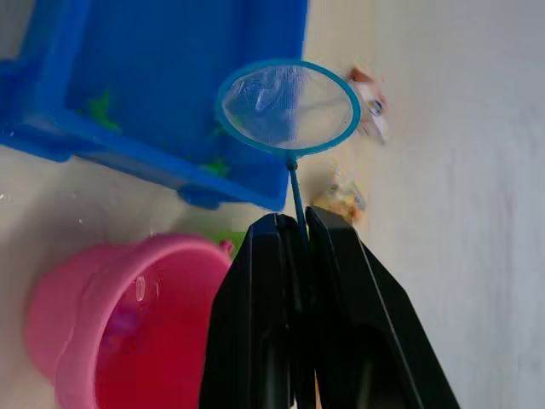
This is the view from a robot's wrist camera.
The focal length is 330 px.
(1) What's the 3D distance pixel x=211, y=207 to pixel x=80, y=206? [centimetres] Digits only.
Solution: 11.6
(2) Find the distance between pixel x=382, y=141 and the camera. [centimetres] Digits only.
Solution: 63.4
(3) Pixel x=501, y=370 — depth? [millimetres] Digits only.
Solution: 623
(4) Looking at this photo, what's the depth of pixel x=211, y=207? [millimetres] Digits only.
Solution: 315
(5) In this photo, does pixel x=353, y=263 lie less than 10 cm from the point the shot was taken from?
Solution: yes
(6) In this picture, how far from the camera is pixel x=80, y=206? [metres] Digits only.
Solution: 0.226
